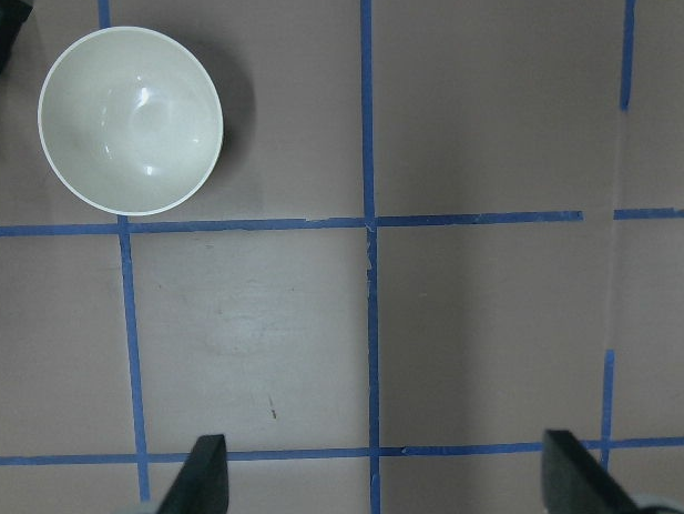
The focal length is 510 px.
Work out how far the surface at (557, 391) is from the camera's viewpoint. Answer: 52.4 cm.
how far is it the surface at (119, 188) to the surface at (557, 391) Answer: 47.5 cm.
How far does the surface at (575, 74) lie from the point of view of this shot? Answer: 47.7 cm.
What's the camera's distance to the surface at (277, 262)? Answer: 50.0 cm.
